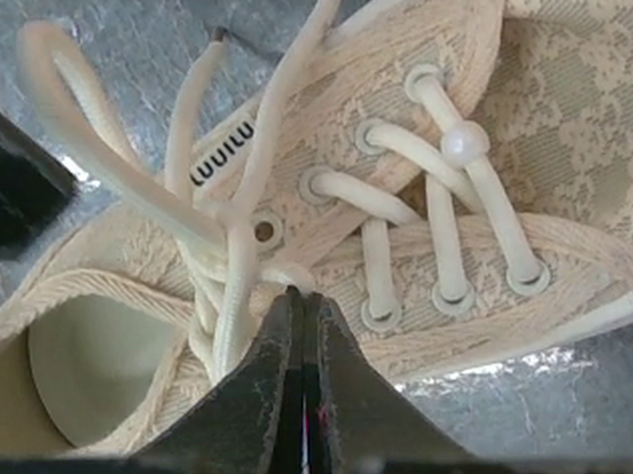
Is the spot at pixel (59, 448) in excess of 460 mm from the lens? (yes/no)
No

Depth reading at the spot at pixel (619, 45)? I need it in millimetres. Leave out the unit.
157

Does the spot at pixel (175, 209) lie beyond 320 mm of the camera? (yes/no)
No

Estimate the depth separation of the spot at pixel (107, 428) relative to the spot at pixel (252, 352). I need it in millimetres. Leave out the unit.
113

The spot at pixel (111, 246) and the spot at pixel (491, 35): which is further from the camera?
spot at pixel (111, 246)

